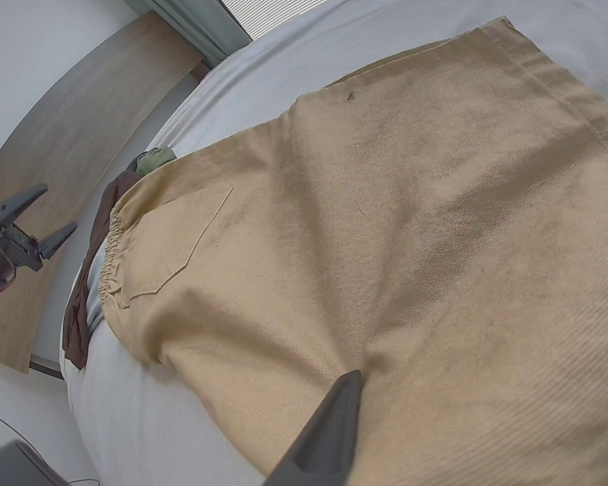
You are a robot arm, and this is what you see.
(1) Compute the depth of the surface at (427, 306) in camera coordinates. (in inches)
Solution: 4.1 in
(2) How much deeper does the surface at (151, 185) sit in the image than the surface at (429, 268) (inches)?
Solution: 7.1 in
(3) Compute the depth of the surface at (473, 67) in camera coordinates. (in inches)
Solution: 5.6 in
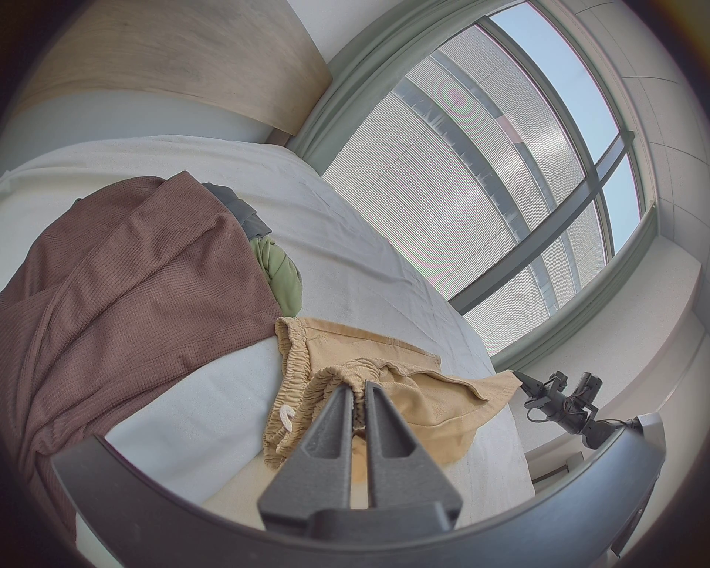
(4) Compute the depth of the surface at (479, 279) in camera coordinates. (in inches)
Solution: 51.7 in
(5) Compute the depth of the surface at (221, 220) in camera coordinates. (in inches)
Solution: 7.4 in
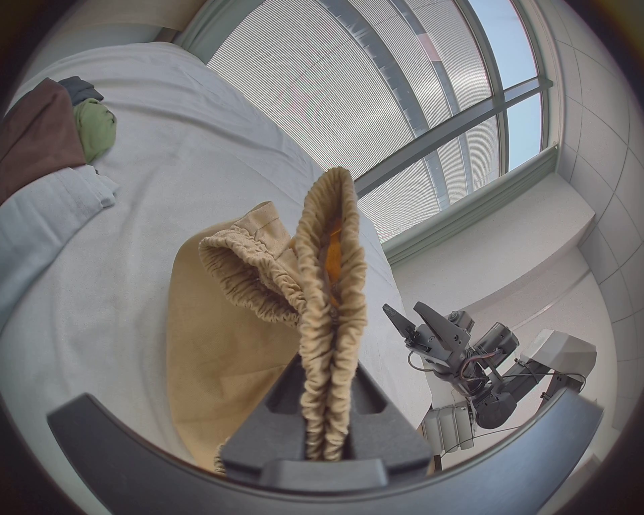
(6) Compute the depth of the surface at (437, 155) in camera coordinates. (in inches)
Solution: 43.8 in
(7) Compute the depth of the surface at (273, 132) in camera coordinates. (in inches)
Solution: 26.4 in
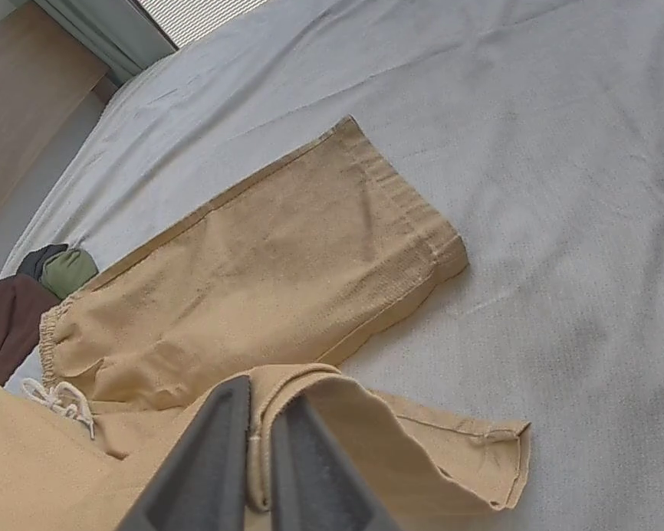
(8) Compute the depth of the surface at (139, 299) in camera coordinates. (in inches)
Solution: 16.5 in
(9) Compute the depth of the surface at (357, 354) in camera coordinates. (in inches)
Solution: 11.3 in
